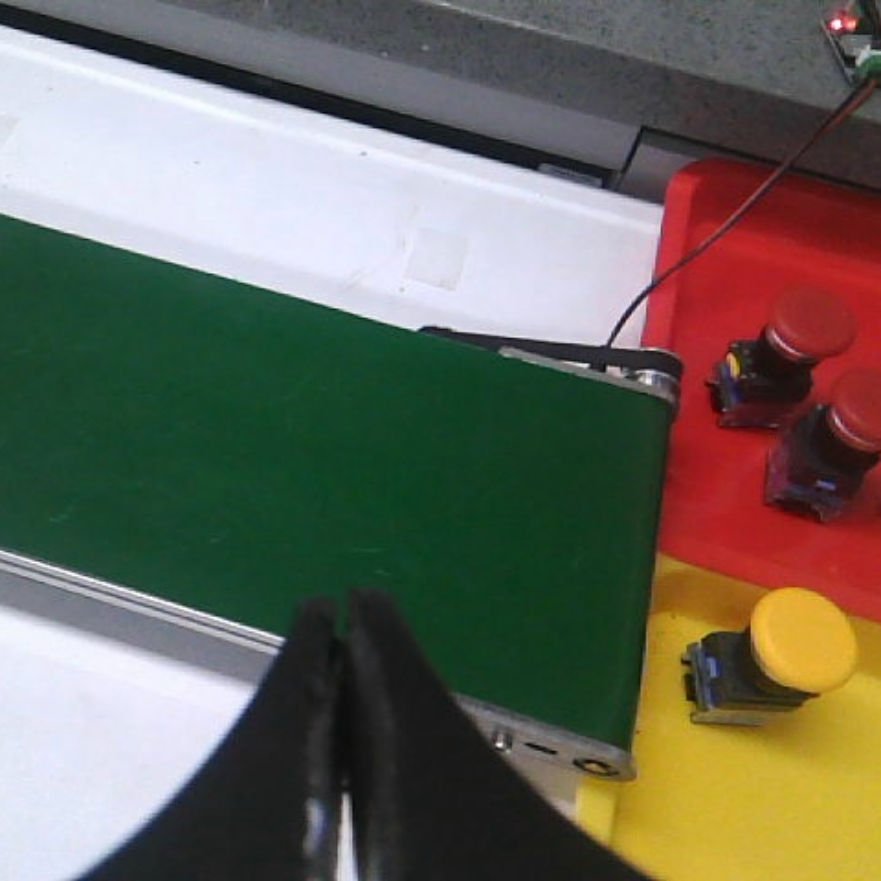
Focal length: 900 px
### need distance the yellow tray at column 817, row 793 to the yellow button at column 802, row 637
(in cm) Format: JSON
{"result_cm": 9.3}

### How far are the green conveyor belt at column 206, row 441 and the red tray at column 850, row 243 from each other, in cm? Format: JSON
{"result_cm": 38.8}

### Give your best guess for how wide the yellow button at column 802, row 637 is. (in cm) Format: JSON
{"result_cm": 3.6}

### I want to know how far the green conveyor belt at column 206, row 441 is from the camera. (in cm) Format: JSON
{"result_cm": 36.1}

